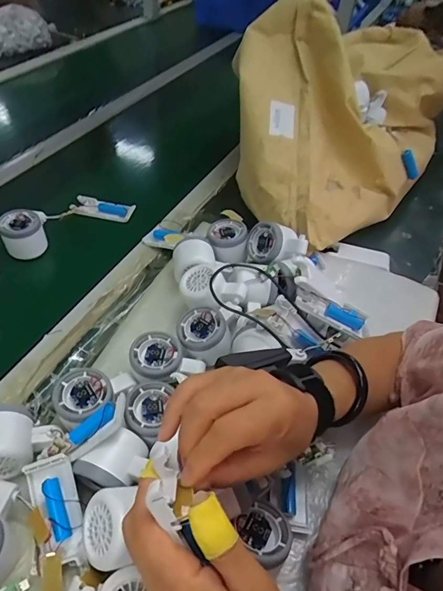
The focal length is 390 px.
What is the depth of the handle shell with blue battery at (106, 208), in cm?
66.4
